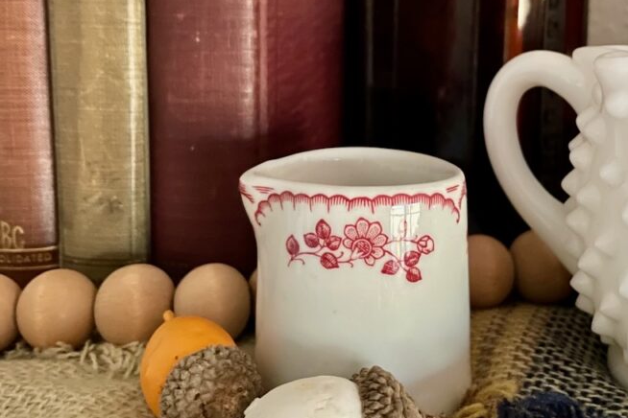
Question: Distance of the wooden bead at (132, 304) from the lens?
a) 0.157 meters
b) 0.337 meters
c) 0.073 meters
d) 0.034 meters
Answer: b)

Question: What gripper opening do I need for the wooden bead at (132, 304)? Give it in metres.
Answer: 0.018 meters

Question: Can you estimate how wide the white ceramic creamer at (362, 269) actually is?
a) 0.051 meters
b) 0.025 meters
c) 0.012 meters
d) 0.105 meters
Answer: a)

